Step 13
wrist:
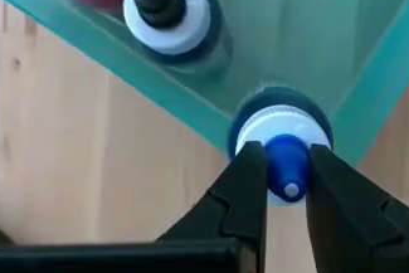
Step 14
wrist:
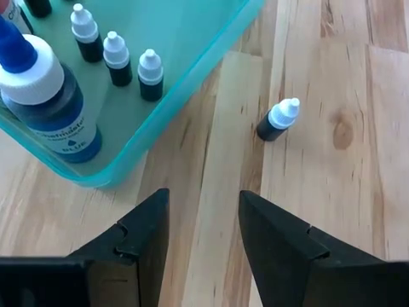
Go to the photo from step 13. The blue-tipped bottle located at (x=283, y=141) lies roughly 0.8 cm from the fingertips.
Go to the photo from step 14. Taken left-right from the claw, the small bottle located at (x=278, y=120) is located 5.5 cm right.
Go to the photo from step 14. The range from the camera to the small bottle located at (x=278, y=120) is 19.2 cm.
